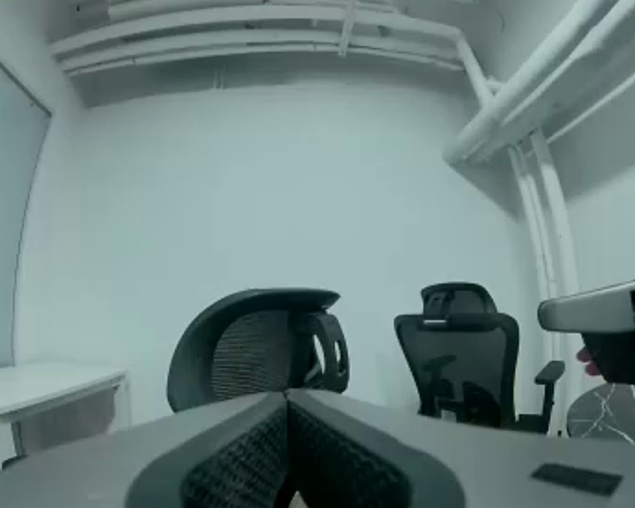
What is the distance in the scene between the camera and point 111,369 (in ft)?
3.93

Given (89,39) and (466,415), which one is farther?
(89,39)

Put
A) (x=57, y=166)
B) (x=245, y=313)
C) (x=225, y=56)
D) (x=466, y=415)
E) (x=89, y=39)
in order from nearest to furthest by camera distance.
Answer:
1. (x=245, y=313)
2. (x=466, y=415)
3. (x=89, y=39)
4. (x=57, y=166)
5. (x=225, y=56)

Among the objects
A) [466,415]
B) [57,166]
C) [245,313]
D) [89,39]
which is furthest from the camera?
[57,166]

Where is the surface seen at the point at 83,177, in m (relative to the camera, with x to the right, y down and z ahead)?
(-1.594, -0.534, 1.486)

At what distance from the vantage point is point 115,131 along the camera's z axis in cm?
159.5

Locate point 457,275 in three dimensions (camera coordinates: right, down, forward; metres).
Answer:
(0.888, 0.134, 1.689)

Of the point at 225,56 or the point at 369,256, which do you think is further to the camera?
the point at 225,56

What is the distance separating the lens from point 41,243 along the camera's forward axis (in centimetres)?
125.2

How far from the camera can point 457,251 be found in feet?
5.66

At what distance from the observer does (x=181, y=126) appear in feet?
5.47

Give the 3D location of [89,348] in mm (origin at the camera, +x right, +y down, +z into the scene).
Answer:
(-1320, 568, 1263)

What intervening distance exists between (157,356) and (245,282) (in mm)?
651

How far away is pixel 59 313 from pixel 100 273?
39.1 centimetres

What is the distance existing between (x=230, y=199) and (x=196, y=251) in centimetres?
37.4

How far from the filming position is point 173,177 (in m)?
1.58

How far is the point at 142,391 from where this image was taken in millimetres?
1266

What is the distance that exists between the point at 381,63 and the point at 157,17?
1721mm

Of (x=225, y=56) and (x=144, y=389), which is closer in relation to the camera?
(x=144, y=389)

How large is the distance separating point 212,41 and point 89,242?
1.52 metres

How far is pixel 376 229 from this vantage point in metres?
1.68

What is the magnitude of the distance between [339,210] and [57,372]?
1.79 metres

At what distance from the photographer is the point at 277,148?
171.7 centimetres
